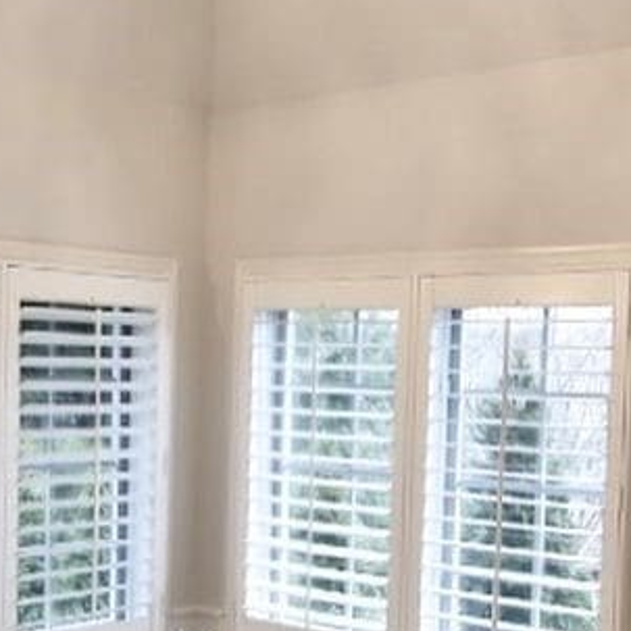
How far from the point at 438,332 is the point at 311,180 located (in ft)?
2.36

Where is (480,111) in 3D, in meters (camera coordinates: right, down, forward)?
(0.47, -0.59, 4.00)

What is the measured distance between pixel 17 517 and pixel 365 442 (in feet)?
3.60

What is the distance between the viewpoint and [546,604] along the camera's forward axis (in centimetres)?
374

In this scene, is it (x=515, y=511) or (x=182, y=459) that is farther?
(x=182, y=459)

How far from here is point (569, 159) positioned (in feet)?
12.5

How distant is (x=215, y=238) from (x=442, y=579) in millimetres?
1436

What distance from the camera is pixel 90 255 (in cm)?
414

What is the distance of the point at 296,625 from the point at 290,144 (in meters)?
1.58

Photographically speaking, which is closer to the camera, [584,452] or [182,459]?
[584,452]

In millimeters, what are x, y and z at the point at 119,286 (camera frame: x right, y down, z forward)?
(-625, -93, 4217)

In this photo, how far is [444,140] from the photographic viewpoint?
406 centimetres

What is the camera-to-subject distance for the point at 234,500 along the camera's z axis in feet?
14.6

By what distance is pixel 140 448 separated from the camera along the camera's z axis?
430cm

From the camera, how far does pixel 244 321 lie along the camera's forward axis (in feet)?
14.6

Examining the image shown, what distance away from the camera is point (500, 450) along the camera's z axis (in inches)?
151

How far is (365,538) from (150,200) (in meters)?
1.31

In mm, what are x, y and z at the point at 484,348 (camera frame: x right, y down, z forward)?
(487, 100, 3908)

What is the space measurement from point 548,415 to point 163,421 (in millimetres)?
1297

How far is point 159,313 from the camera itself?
4.36 m
